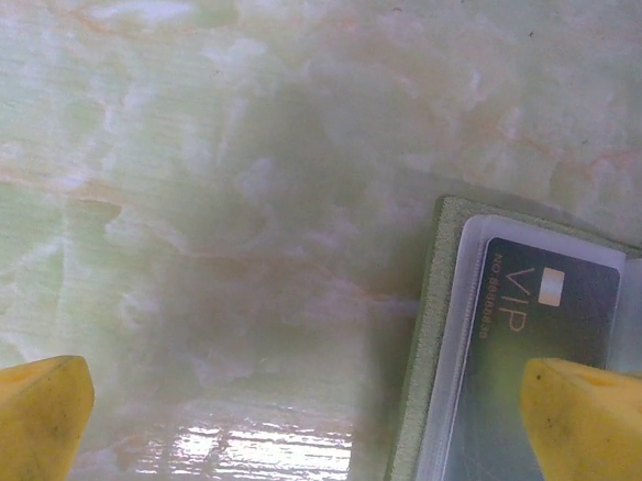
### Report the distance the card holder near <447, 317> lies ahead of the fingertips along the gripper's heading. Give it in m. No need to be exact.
Looks like 0.03 meters.

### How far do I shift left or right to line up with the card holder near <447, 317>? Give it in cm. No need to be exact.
4 centimeters to the right to line up with the card holder near <447, 317>.

